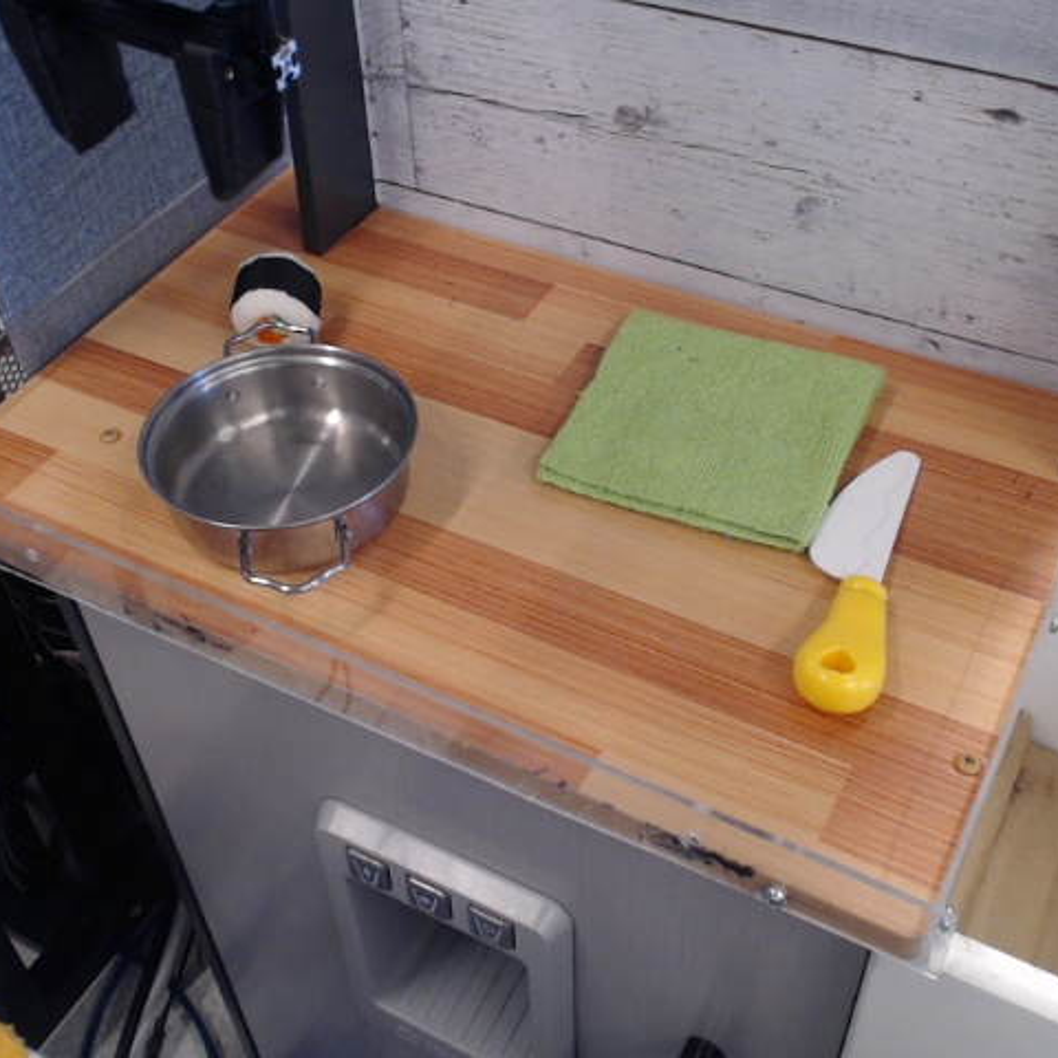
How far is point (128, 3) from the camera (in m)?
0.362
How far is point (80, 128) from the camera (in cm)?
39.7
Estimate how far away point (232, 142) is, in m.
0.362
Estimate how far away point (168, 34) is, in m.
0.356
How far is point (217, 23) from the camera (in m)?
0.342
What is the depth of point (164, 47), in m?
0.360
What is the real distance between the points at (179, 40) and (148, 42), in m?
0.012
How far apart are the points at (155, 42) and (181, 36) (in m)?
0.012
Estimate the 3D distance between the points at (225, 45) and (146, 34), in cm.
3.3
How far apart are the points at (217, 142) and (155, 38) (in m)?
0.031
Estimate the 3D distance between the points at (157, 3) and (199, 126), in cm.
3.5
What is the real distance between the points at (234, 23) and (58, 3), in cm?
6.4
